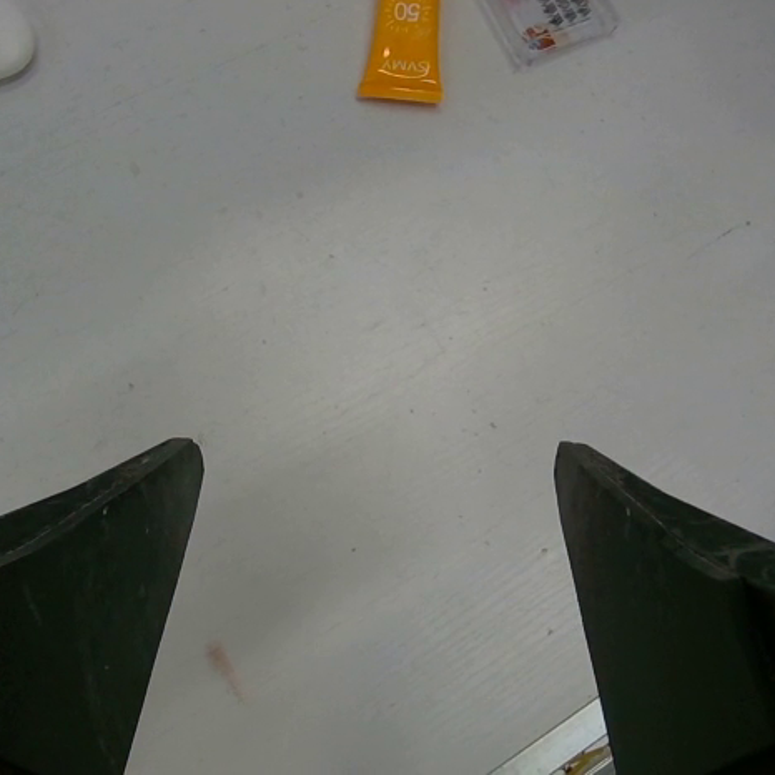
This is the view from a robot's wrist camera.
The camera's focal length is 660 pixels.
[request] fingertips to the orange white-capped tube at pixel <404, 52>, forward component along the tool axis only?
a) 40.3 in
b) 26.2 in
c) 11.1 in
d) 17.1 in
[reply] c
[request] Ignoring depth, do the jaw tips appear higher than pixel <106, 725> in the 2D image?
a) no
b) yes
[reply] b
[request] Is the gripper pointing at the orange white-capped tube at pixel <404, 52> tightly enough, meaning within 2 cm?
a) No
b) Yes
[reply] a
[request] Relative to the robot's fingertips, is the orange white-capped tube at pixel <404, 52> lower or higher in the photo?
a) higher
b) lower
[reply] a
